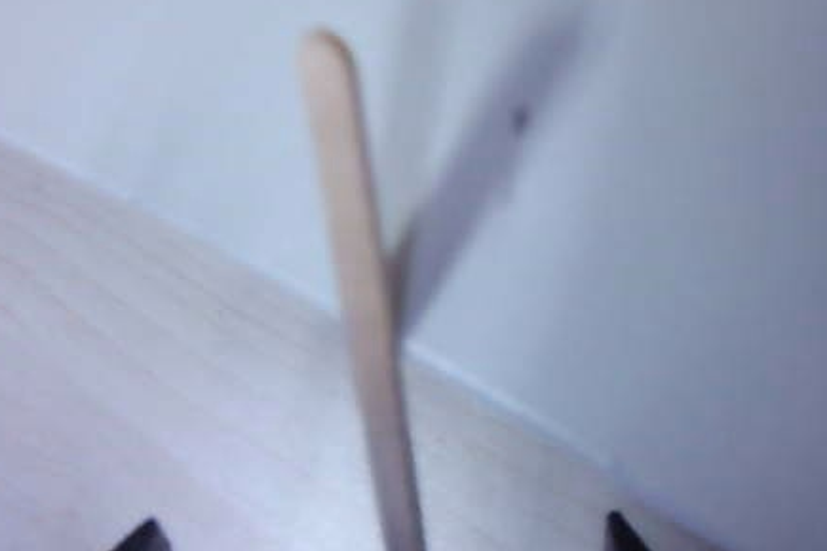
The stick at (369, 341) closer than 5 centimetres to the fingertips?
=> yep
